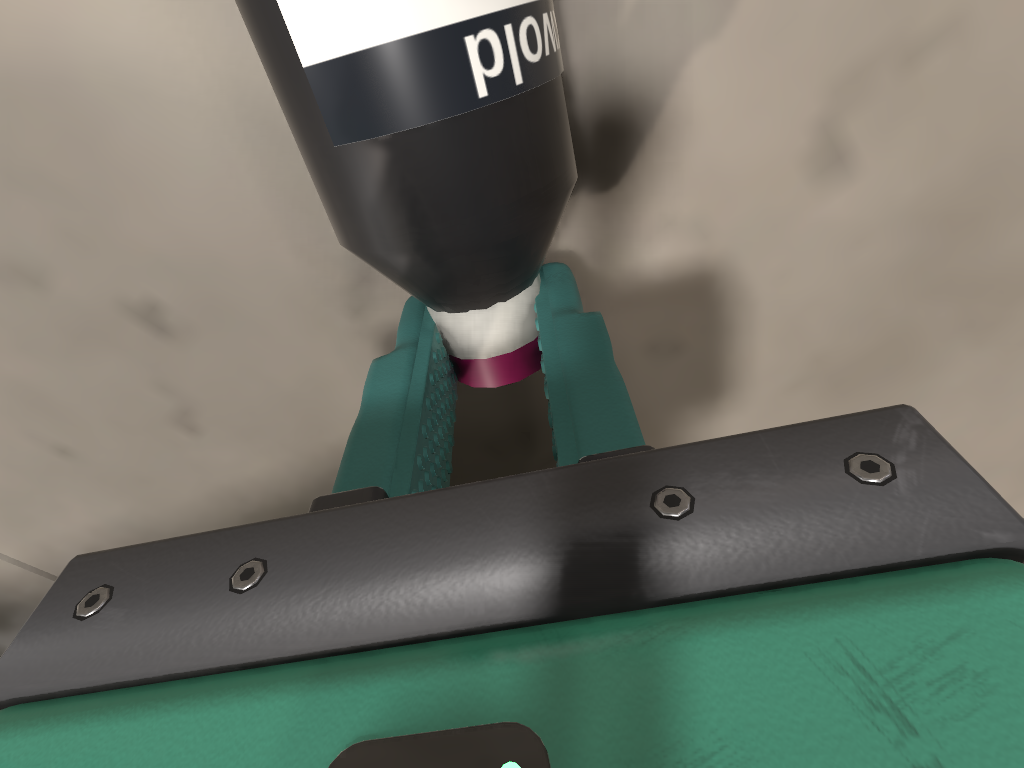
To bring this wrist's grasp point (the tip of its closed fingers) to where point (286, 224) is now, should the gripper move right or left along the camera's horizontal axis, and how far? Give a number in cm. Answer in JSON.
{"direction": "left", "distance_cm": 6.1}

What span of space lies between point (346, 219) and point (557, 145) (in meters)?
0.043

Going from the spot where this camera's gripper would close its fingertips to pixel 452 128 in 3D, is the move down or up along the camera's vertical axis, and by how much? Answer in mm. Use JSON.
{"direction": "up", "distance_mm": 22}

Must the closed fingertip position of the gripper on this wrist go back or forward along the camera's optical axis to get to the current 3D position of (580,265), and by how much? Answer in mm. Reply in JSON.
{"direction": "forward", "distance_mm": 19}

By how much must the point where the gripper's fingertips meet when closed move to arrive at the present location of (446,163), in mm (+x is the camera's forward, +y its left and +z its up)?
(-58, 6, 17)

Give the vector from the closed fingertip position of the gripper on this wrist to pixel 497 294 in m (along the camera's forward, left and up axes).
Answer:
(-0.031, -0.002, -0.001)

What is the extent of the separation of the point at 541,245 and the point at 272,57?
0.059 meters

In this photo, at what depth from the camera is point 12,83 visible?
0.136 metres

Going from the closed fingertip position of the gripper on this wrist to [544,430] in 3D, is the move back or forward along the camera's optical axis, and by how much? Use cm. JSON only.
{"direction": "forward", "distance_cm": 6.1}

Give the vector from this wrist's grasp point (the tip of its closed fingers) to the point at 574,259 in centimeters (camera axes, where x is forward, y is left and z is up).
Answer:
(1.8, -2.5, 1.8)

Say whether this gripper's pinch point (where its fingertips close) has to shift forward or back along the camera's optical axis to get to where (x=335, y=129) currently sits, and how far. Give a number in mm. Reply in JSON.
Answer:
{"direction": "back", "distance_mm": 59}

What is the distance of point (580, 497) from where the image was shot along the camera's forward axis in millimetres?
63

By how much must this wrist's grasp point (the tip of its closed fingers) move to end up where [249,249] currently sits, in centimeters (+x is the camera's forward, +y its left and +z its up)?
(1.3, 7.4, 2.0)

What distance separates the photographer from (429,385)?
11.5 cm

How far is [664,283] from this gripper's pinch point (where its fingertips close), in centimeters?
6.1

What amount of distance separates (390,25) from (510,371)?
0.075 metres

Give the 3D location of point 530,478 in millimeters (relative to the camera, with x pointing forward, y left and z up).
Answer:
(67, -2, -12)

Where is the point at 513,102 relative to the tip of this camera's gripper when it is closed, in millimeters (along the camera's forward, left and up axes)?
(-58, -5, 28)

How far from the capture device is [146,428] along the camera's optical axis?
20.5cm

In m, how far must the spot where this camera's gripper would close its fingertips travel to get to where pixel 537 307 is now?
0.027
